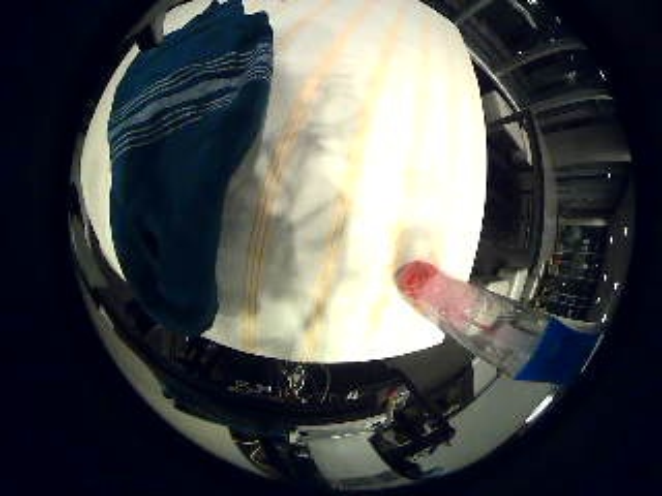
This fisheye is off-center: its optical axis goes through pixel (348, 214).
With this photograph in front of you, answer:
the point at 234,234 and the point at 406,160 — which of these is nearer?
the point at 234,234

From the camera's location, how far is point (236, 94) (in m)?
0.082

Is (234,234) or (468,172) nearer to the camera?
(234,234)

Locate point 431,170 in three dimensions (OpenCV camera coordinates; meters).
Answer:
(0.097, -0.048, 0.172)

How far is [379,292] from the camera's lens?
156 mm

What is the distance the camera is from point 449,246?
186 millimetres

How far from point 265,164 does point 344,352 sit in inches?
8.89

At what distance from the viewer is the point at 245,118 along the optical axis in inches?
3.32

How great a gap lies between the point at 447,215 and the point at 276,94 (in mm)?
241

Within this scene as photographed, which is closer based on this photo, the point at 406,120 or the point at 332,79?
the point at 332,79

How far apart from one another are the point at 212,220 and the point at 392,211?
15.3cm

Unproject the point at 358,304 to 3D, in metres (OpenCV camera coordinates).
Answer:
(0.008, 0.101, 0.150)

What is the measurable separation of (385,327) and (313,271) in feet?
0.397

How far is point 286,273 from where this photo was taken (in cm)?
12.9

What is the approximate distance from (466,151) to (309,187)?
0.764ft

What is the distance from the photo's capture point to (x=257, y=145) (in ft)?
0.385

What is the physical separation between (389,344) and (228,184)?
26.3cm

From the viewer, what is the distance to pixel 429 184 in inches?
6.75

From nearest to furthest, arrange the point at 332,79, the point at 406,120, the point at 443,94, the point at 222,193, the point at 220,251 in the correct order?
1. the point at 222,193
2. the point at 220,251
3. the point at 332,79
4. the point at 406,120
5. the point at 443,94

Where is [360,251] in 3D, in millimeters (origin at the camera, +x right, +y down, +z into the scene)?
(9, 40, 149)

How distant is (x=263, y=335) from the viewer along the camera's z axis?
12.1cm

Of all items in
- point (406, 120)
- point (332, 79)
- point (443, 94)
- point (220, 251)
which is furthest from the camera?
point (443, 94)

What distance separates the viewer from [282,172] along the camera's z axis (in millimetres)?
126
